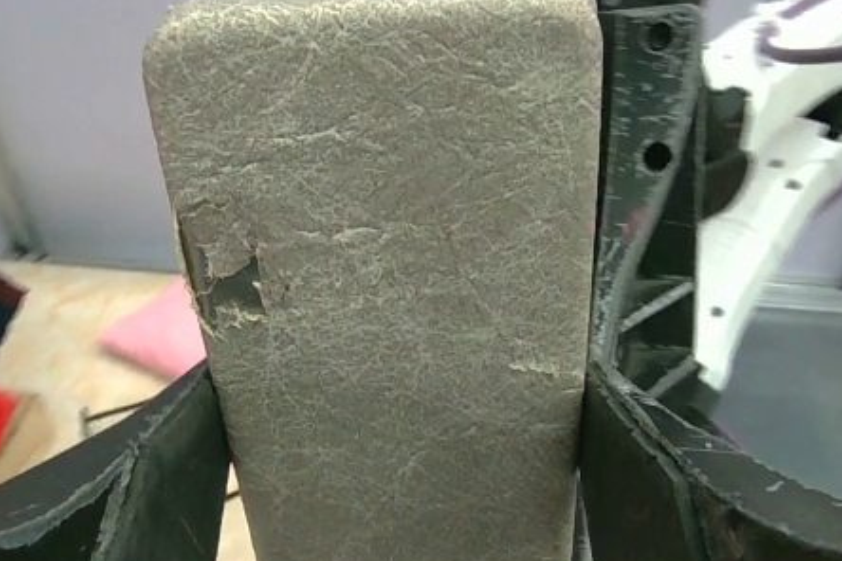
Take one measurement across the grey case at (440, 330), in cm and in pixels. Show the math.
Physical span ≈ 6.3 cm
Edges: (208, 335), (587, 328)
Apparent span = √((587 − 208)² + (335 − 328)²) = 379 px
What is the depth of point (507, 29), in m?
0.100
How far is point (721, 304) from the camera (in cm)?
49.9
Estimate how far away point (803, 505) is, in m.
0.079
